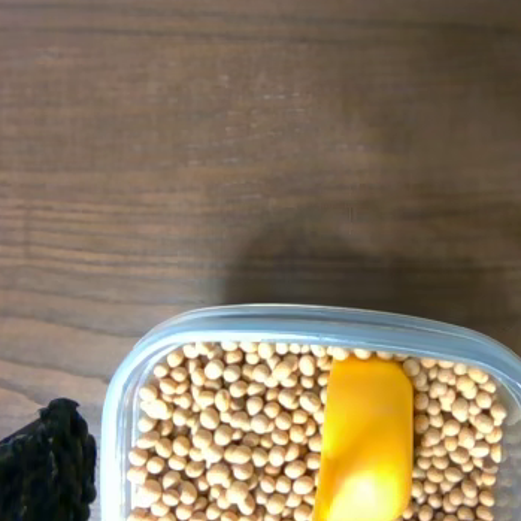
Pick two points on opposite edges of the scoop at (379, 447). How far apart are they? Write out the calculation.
Real size ≈ 3.2 cm
Opposite edges: (323, 441), (412, 452)
Size in pixels = √((412 - 323)² + (452 - 441)²) = 90 px
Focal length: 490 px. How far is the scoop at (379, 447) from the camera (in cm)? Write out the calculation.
Distance = focal length · real size / size in pixels = 490 · 3.2 / 90 = 17.4 cm
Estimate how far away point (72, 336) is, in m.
0.249
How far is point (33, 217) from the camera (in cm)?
24.7
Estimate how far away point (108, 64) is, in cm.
23.6
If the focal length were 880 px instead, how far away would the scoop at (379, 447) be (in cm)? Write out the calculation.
Distance = focal length · real size / size in pixels = 880 · 3.2 / 90 = 31.3 cm
